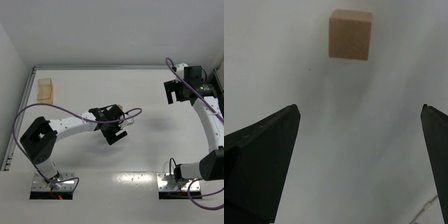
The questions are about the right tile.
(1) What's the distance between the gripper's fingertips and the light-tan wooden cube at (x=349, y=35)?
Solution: 5.5 centimetres, roughly.
